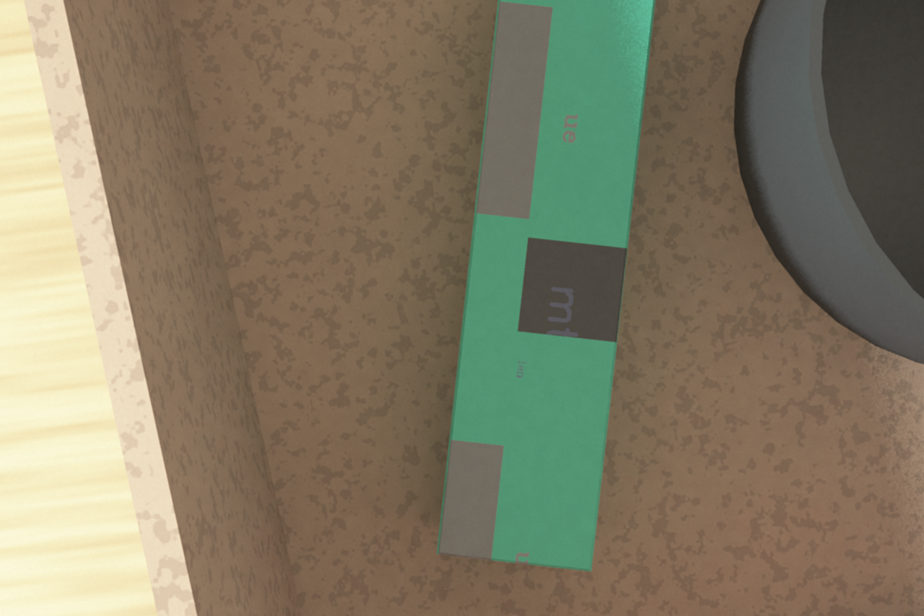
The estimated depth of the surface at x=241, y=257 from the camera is 15.2 in.
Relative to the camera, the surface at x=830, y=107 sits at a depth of 14.9 in.
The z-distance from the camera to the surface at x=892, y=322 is 12.6 in.
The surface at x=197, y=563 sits 11.0 in from the camera.
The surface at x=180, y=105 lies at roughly 14.5 in from the camera.
